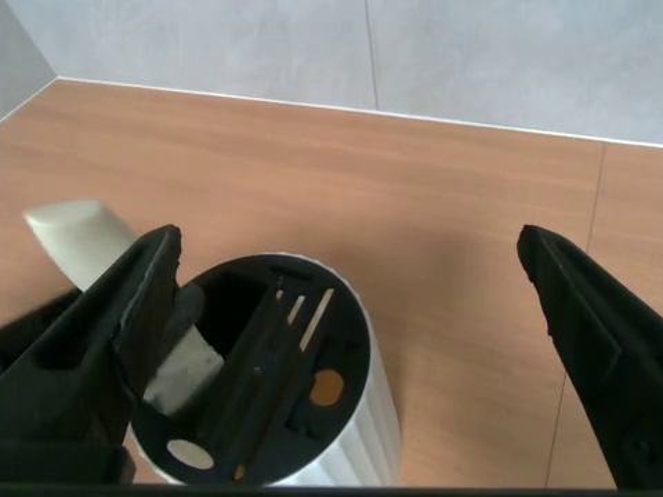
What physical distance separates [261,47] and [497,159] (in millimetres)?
384

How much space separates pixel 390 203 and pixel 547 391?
0.29m

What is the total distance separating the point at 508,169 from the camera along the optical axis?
1.887 feet

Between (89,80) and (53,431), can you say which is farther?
(89,80)

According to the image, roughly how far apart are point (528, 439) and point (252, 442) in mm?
269

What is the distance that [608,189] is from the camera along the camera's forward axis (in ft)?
1.72

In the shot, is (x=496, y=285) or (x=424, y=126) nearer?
(x=496, y=285)

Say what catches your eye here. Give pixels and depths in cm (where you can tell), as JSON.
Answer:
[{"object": "holder", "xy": [334, 413], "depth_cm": 23.1}, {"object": "cream handle", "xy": [86, 236]}]

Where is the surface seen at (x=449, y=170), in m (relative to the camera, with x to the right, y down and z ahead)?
(0.154, -0.102, 0.596)

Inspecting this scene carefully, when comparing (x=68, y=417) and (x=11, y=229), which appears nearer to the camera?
(x=68, y=417)

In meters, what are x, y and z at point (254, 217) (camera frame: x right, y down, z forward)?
(-0.107, -0.043, 0.627)

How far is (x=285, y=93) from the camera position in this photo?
2.395 ft

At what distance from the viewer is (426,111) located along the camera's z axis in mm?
640

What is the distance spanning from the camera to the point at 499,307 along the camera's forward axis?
0.47 meters

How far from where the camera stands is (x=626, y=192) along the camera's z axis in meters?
0.52

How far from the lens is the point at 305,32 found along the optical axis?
0.63 m

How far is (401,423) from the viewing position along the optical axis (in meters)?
0.41

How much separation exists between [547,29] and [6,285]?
77.9cm
